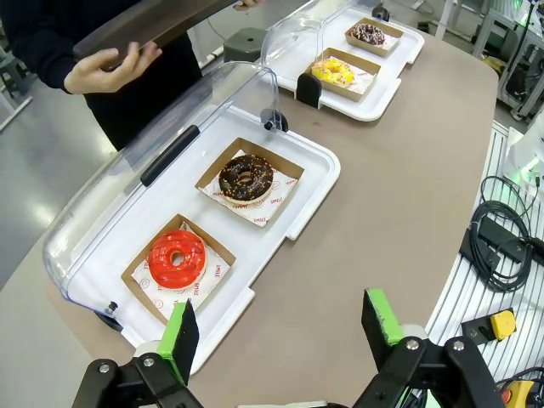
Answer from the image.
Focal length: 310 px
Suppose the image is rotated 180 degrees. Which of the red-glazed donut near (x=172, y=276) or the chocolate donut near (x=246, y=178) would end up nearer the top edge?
the red-glazed donut

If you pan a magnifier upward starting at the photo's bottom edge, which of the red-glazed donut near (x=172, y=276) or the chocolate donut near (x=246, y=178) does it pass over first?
the red-glazed donut

